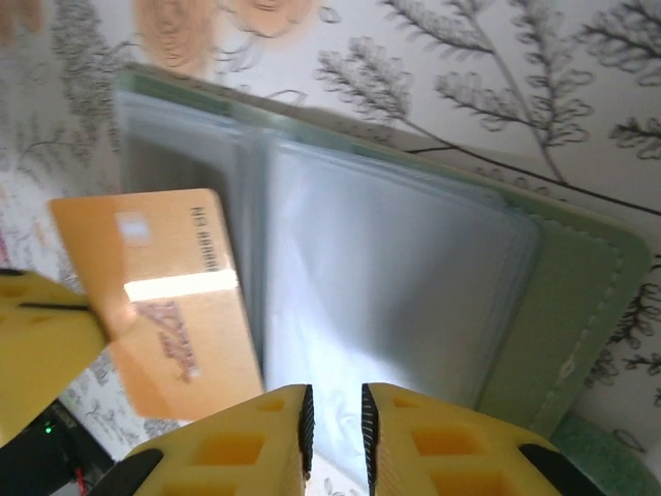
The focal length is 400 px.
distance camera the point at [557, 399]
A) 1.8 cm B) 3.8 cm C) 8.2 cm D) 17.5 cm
C
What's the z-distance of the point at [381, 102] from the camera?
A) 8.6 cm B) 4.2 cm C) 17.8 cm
A
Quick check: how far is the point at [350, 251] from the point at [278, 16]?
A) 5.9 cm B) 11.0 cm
A
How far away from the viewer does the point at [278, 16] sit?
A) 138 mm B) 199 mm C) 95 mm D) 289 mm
C
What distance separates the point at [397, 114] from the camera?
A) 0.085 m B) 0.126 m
A
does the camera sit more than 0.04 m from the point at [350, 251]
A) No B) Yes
B
